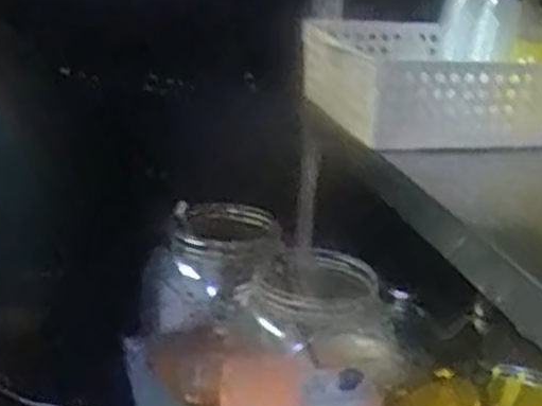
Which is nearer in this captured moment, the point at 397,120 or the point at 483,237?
the point at 397,120

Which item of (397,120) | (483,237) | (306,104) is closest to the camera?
(397,120)

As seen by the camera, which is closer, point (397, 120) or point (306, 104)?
point (397, 120)

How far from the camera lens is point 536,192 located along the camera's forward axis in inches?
32.34

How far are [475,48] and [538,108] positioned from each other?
0.099m

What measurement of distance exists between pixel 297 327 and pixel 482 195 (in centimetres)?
22.2

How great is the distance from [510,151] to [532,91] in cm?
6.0

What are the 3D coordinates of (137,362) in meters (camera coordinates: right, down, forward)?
(-0.150, 0.178, 0.956)

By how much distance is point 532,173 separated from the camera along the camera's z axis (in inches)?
32.13

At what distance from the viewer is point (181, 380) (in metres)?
0.887

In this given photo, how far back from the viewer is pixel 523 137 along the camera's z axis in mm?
801

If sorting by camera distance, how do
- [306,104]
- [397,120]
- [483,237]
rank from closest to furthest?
[397,120] → [483,237] → [306,104]

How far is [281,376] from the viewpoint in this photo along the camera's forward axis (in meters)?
0.781

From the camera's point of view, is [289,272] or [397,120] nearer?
[397,120]

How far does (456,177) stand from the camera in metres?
0.802

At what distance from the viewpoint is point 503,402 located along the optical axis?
0.773 meters

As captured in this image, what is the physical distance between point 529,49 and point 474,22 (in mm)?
66

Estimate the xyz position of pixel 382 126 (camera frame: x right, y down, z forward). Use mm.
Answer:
(99, -68, 750)

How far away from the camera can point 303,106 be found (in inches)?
38.02

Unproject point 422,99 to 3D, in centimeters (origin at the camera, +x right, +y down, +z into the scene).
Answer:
(13.5, -9.3, 74.8)

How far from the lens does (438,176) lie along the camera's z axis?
0.796m

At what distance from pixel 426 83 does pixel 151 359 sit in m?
0.439

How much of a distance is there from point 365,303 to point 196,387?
22.2 centimetres
